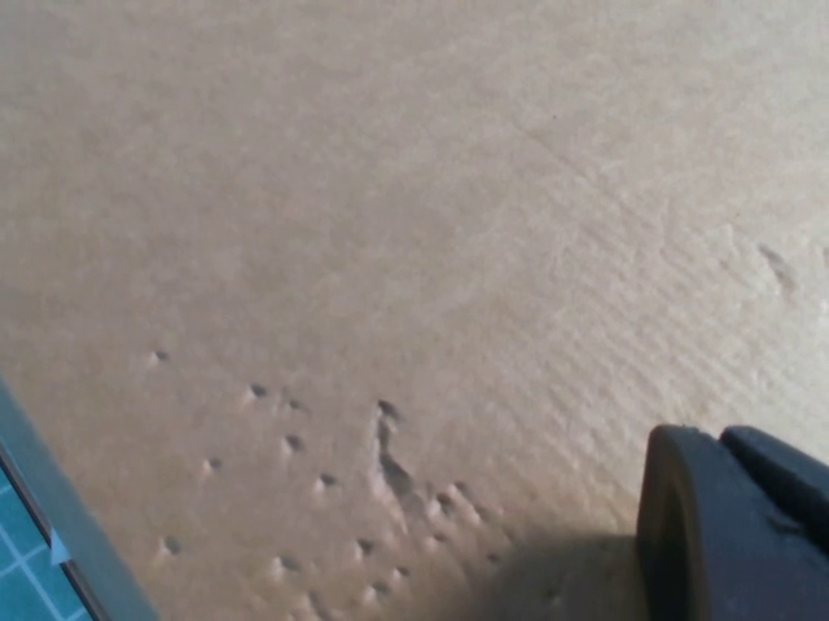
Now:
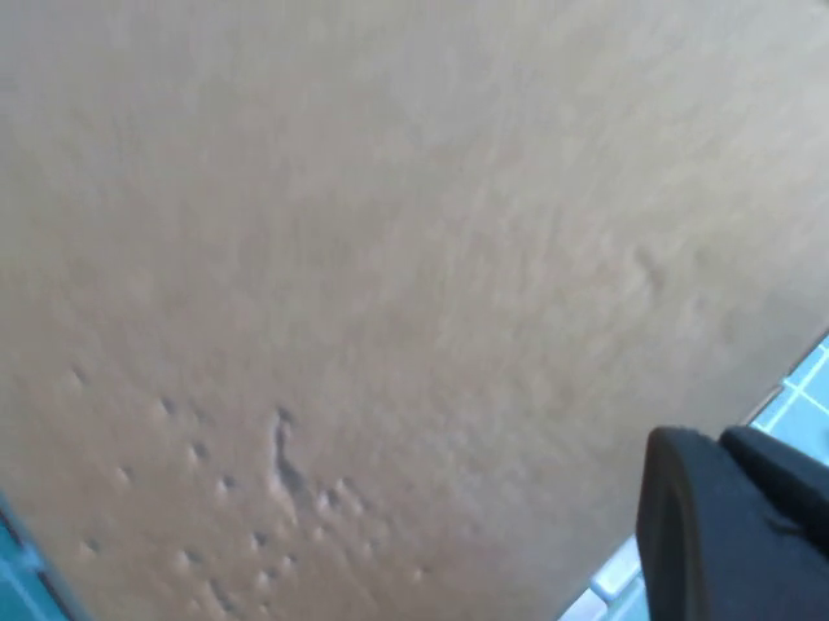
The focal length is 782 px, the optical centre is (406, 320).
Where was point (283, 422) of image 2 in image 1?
[385, 416]
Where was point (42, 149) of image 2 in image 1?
[117, 115]
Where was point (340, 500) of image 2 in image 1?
[453, 506]
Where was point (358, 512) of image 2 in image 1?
[475, 522]
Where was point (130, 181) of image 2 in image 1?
[212, 152]
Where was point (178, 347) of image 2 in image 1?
[267, 329]
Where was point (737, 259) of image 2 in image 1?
out of view
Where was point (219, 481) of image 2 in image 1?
[317, 479]
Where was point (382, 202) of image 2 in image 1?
[483, 184]
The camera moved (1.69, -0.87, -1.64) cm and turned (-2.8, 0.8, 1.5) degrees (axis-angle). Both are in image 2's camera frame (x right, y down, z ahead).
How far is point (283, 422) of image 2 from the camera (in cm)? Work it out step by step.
In image 1: (385, 416)
Lens distortion: small
Without the rotation = (385, 416) rotated by (2.8, -0.8, -1.5) degrees = (376, 378)
Disparity in x = 376 − 283 = 93 px
Pixels from centre = 376 − 406 = -30 px
Depth = (focal length × move right − pixels from centre × move ahead) / disparity = (782 × 1.69 − (-30) × (-1.64)) / 93 = (1321.58 − 49.2) / 93 = 1272.38 / 93 = 13.7 cm
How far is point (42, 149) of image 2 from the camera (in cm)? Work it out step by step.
In image 1: (117, 115)
Lens distortion: small
Without the rotation = (117, 115) rotated by (2.8, -0.8, -1.5) degrees = (94, 80)
Disparity in y = 80 − 149 = -69 px
Pixels from centre = 80 − 320 = -240 px
Depth = (focal length × move down − pixels from centre × move ahead) / disparity = (782 × (-0.87) − (-240) × (-1.64)) / (-69) = (-680.34 − 393.6) / (-69) = -1073.94 / (-69) = 15.6 cm
